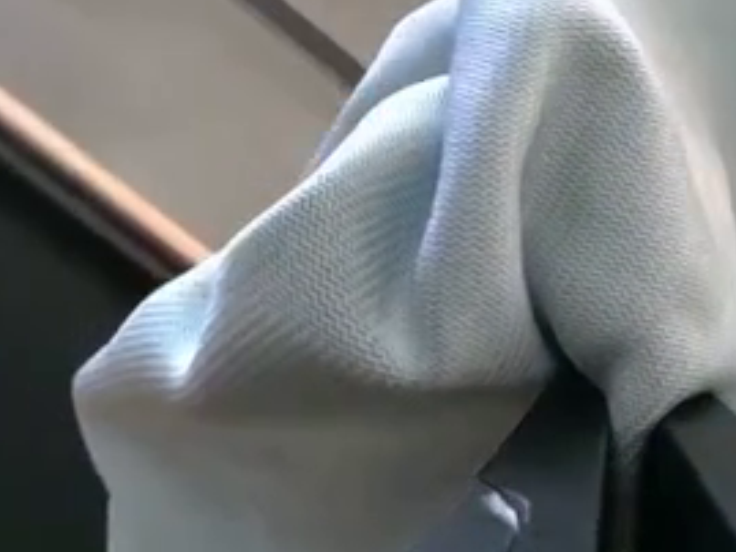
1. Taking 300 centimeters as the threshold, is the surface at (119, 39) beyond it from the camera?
No
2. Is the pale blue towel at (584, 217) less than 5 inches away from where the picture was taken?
Yes
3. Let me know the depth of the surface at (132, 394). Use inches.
5 inches or so.
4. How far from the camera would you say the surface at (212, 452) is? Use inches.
Around 5 inches.
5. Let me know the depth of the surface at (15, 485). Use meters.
It's roughly 0.42 meters from the lens.
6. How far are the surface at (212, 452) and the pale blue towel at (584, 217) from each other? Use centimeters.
Best guess: 6 centimeters.
